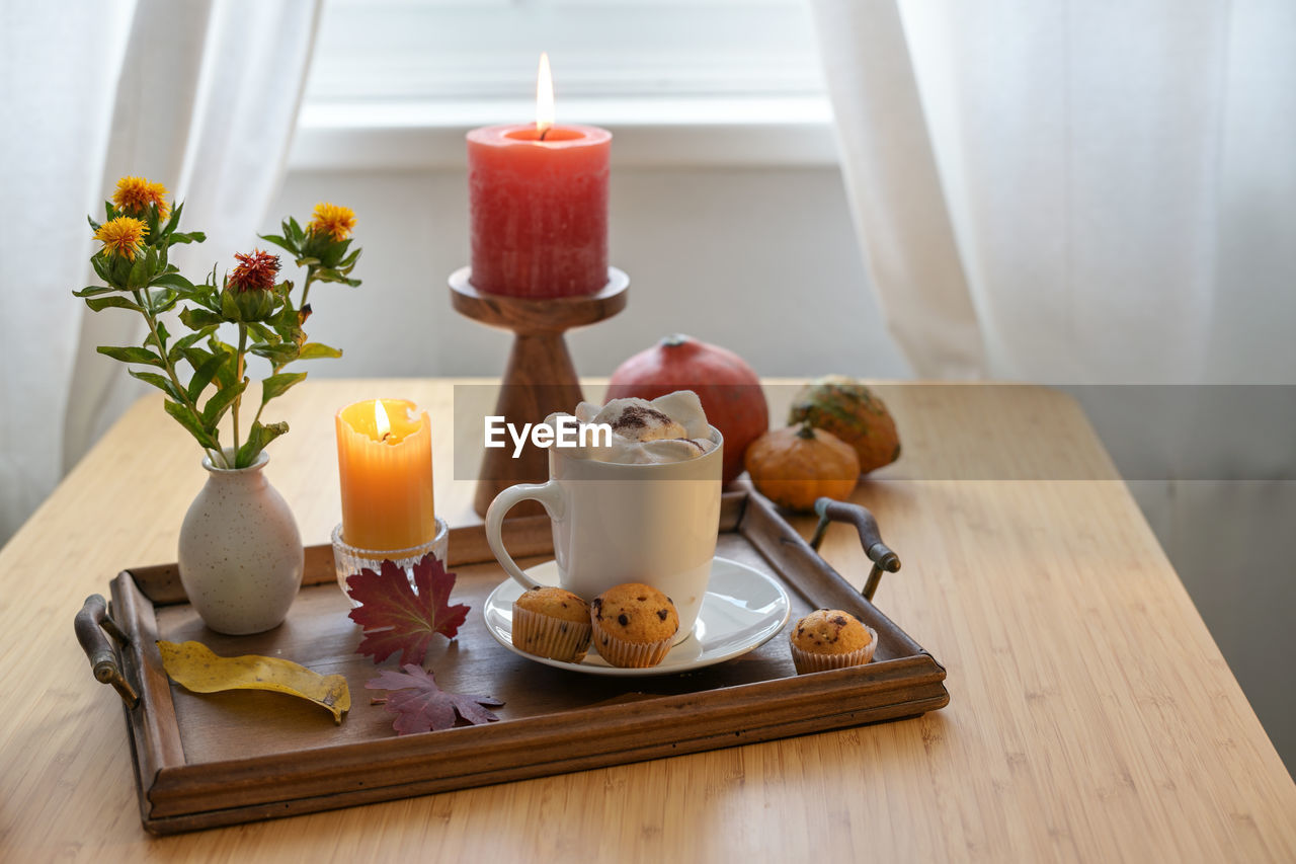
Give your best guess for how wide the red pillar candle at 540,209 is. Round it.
8 centimetres.
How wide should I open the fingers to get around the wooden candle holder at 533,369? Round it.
9 centimetres.
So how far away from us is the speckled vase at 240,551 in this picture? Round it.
95 centimetres.
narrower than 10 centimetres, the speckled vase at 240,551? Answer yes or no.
Yes.
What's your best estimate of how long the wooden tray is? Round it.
38 centimetres.
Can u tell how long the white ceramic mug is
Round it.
11 centimetres.
